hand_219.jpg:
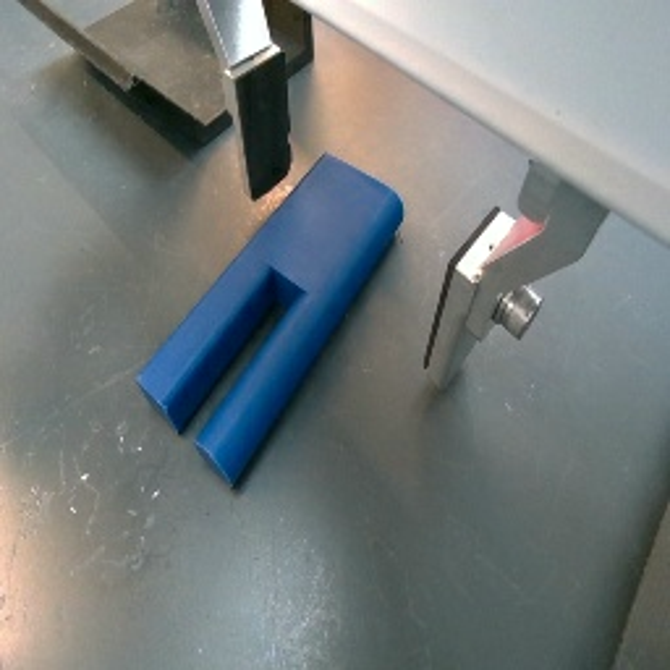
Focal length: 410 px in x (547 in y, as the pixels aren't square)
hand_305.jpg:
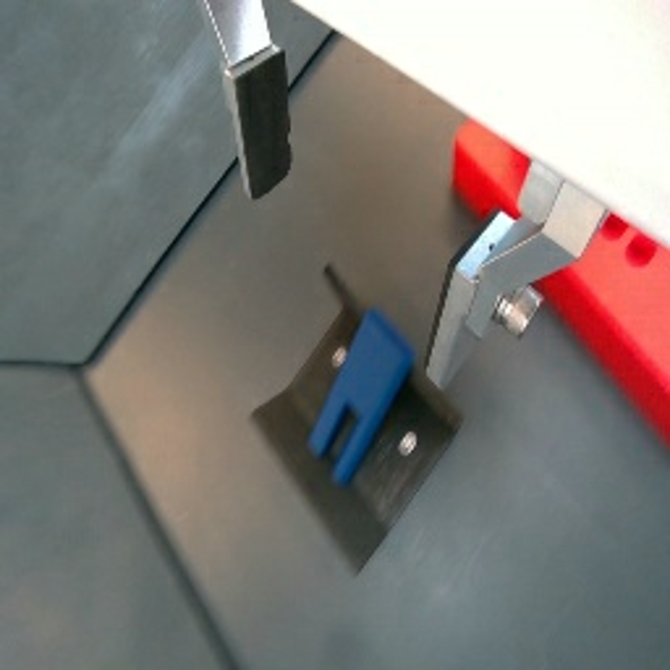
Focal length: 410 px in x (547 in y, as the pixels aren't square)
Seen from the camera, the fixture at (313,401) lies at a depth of 34.1 centimeters.
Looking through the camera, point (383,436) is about 32.1 centimeters away.
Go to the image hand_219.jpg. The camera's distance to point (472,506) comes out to 11.8 centimeters.
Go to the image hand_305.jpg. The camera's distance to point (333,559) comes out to 32.0 centimeters.
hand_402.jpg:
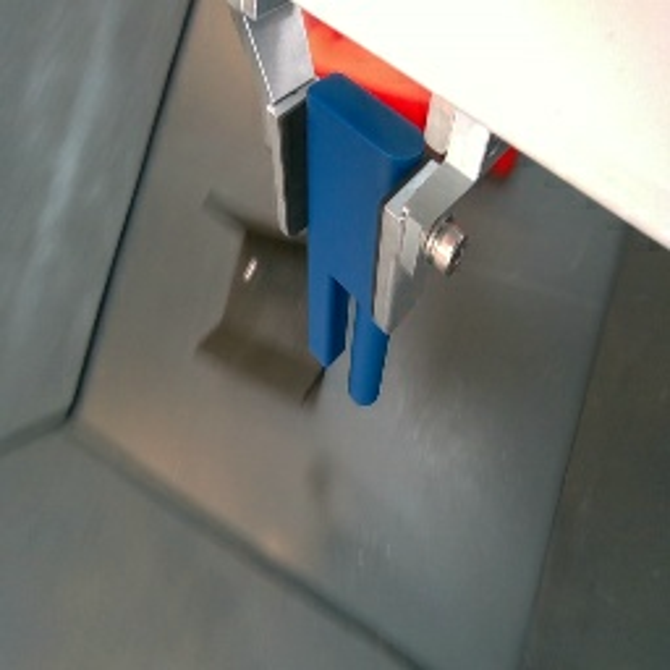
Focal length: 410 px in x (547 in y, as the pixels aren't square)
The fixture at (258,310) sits 40.8 centimeters from the camera.
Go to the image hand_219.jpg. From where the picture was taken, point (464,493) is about 12.0 centimeters away.
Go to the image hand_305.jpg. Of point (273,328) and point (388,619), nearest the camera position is point (388,619).
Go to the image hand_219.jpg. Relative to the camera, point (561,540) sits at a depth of 11.3 centimeters.
